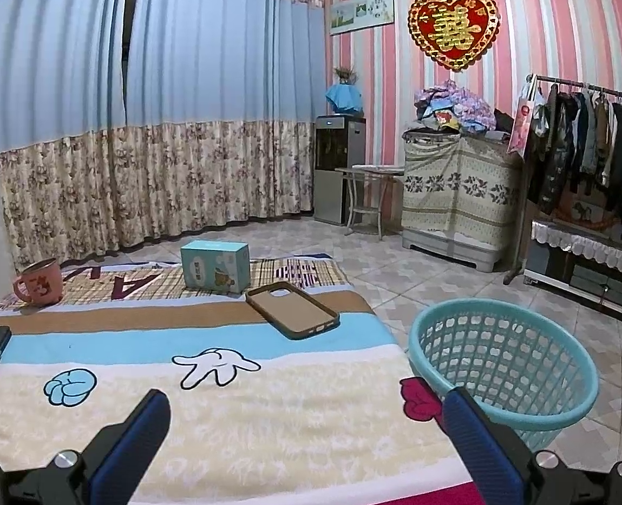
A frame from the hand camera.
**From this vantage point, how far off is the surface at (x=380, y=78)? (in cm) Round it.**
275

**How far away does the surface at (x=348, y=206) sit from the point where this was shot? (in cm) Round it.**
303

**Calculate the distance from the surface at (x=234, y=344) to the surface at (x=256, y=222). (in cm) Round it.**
281

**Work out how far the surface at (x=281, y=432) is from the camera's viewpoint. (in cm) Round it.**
25

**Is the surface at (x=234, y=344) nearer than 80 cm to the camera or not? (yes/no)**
Yes.

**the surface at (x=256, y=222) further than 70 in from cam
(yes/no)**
Yes.

